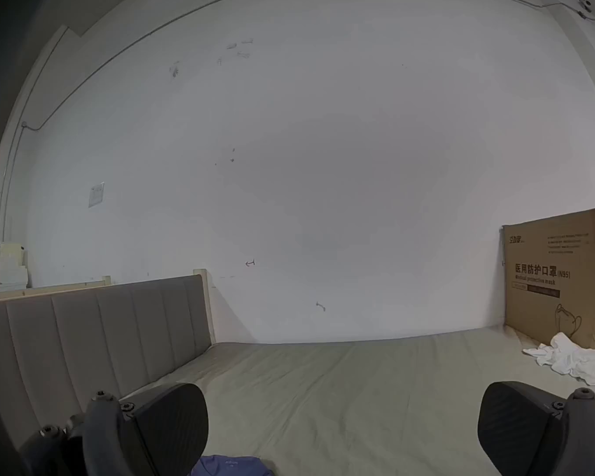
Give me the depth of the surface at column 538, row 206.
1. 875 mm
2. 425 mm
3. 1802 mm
1
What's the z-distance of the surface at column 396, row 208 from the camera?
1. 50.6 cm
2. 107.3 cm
2
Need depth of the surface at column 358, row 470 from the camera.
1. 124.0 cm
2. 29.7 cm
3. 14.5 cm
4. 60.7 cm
2
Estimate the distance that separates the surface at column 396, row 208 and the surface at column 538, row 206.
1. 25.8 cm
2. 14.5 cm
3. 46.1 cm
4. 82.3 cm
4
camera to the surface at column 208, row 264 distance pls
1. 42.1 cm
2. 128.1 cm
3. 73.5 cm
2
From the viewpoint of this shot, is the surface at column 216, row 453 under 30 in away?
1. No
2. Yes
2
